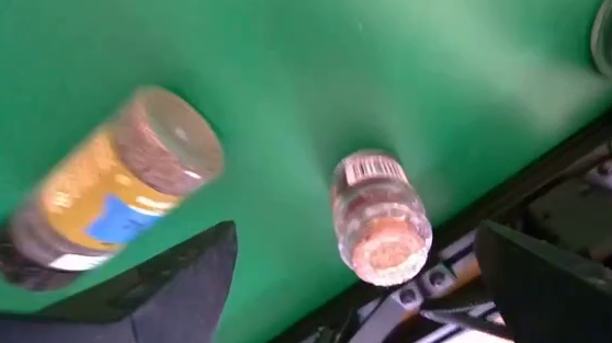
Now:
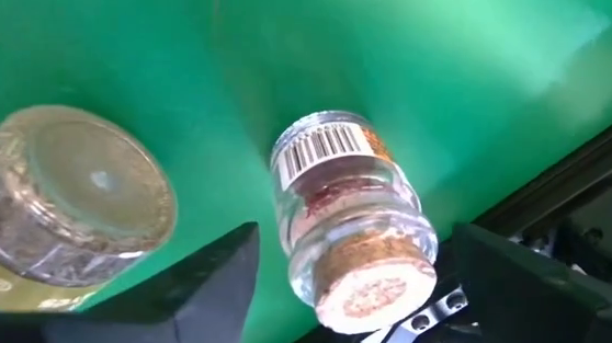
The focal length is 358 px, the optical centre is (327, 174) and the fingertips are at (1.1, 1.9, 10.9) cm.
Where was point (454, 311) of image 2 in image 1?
[436, 288]
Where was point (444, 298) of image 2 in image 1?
[427, 274]
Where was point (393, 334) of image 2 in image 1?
[382, 305]
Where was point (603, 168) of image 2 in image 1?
[559, 167]
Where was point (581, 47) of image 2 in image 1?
[531, 64]
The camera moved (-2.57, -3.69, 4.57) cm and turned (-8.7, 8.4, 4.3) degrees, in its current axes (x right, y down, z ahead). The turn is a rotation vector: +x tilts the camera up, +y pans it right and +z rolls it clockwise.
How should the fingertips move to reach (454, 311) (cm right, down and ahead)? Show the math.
In image 1: (436, 288)
Lens distortion: small
With the camera's turn undone = (436, 288) rotated by (8.7, -8.4, -4.3) degrees = (384, 222)
Shift in y = 222 - 311 = -89 px
Pixels from centre = 222 - 174 = 48 px
Depth = (focal length * move down - pixels from centre * move ahead) / shift = (358 * (-3.69) - 48 * 4.57) / (-89) = (-1321.02 - 219.36) / (-89) = -1540.38 / (-89) = 17.3 cm
Right of the camera = (x - centre x) * depth / focal length = (454 - 327) * 17.3 / 358 = 6.1 cm
Down from the camera = (y - centre y) * depth / focal length = (311 - 174) * 17.3 / 358 = 6.6 cm
From the fingertips = (right, down, depth) - fingertips = (6.1, 6.6, 17.3) - (1.1, 1.9, 10.9) = (5.0, 4.7, 6.4) cm
Is that point where the fingertips would close? no
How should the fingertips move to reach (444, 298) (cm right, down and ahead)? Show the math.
In image 1: (427, 274)
Lens distortion: small
With the camera's turn undone = (427, 274) rotated by (8.7, -8.4, -4.3) degrees = (375, 210)
Shift in y = 210 - 298 = -88 px
Pixels from centre = 210 - 174 = 36 px
Depth = (focal length * move down - pixels from centre * move ahead) / shift = (358 * (-3.69) - 36 * 4.57) / (-88) = (-1321.02 - 164.52) / (-88) = -1485.54 / (-88) = 16.9 cm
Right of the camera = (x - centre x) * depth / focal length = (444 - 327) * 16.9 / 358 = 5.5 cm
Down from the camera = (y - centre y) * depth / focal length = (298 - 174) * 16.9 / 358 = 5.9 cm
From the fingertips = (right, down, depth) - fingertips = (5.5, 5.9, 16.9) - (1.1, 1.9, 10.9) = (4.4, 4.0, 6.0) cm
Is that point where the fingertips would close? no
